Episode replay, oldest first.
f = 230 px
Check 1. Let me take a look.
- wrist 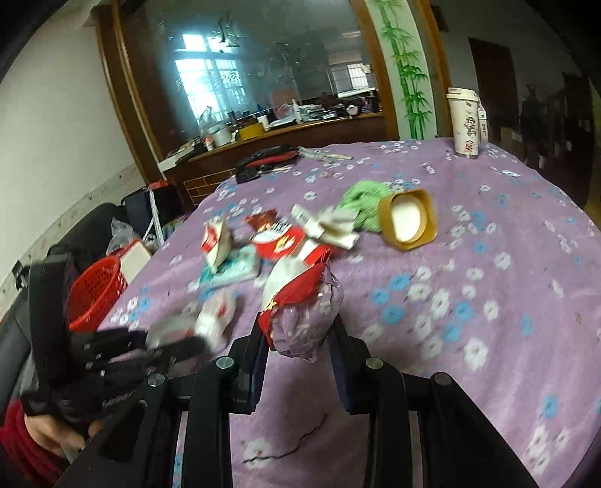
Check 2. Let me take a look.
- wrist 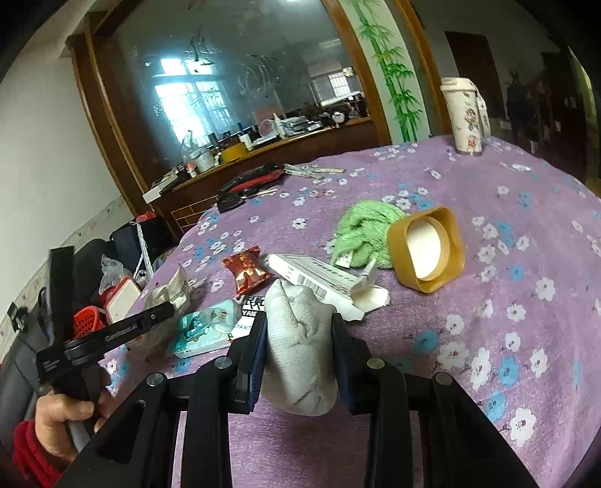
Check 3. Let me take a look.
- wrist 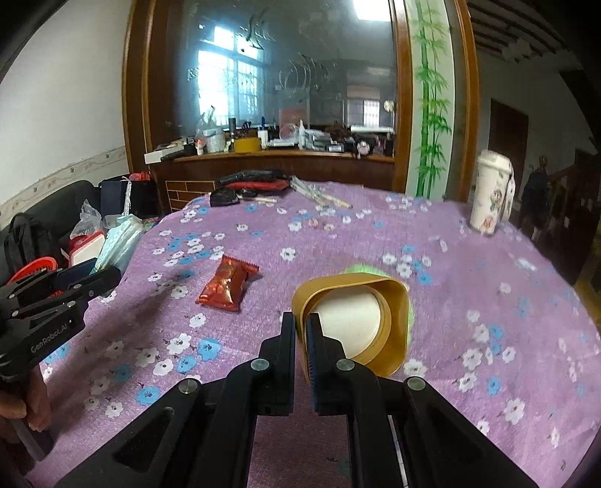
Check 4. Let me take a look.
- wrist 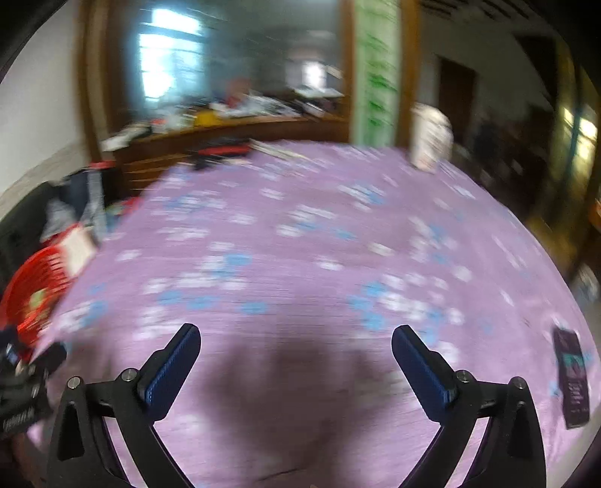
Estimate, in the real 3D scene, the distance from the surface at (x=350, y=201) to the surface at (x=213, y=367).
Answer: 337 mm.
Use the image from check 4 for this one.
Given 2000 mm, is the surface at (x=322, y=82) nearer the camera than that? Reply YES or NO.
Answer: YES.
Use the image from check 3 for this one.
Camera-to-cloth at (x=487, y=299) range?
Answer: 226 mm.
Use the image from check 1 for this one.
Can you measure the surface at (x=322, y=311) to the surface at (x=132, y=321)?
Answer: 316 mm.
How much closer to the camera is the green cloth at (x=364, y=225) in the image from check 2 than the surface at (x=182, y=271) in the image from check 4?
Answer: 52 mm.
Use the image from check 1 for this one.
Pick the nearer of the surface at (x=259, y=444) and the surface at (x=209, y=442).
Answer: The surface at (x=209, y=442).
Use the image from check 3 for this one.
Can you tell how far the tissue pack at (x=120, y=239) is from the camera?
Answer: 155 mm.
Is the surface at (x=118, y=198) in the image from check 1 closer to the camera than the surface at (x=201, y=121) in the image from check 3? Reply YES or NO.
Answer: NO.
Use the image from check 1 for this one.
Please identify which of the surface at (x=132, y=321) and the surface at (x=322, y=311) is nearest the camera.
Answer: The surface at (x=322, y=311).
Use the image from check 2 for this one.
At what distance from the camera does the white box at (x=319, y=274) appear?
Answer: 203 mm.
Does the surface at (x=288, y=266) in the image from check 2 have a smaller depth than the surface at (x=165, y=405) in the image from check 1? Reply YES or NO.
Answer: NO.
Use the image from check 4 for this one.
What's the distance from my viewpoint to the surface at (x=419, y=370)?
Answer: 75 mm.
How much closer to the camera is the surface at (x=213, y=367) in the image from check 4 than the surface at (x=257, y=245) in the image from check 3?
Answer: 166 mm.
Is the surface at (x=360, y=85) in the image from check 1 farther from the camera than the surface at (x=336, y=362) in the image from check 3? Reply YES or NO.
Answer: YES.
